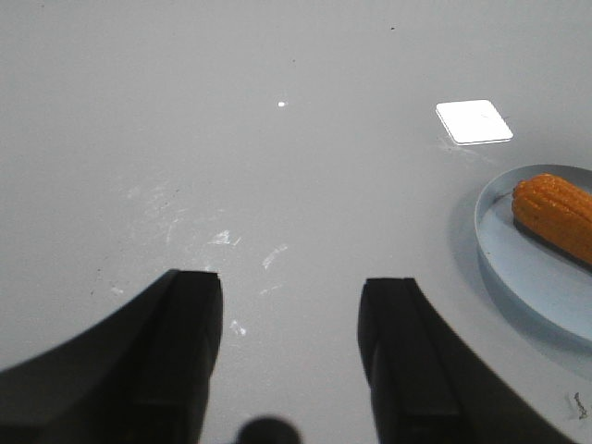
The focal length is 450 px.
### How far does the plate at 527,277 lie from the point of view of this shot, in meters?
0.371 m

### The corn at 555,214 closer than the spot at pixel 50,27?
yes

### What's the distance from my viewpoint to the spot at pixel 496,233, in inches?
15.8 in

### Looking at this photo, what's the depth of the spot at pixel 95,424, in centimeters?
6.7 cm

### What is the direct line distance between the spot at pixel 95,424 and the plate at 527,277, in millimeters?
375 mm

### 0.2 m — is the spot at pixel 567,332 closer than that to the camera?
no

